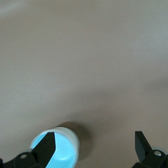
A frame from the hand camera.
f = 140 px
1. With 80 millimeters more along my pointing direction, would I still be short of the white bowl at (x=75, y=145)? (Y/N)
Y.
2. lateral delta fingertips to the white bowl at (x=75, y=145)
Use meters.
About 0.057 meters to the left.
